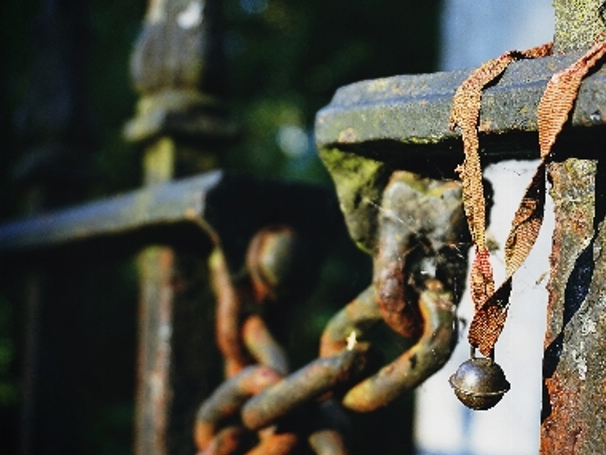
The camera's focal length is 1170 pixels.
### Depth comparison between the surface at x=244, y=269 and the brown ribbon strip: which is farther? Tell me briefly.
the surface at x=244, y=269

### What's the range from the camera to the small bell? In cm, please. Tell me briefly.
Around 28.2 centimeters.

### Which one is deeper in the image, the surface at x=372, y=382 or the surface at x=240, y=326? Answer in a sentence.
It's the surface at x=240, y=326.

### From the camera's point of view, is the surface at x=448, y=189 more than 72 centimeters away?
no

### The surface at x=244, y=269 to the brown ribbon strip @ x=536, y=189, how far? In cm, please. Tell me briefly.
roughly 15.2 centimeters

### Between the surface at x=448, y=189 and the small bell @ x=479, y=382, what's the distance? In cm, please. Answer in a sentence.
My estimate is 6.3 centimeters.

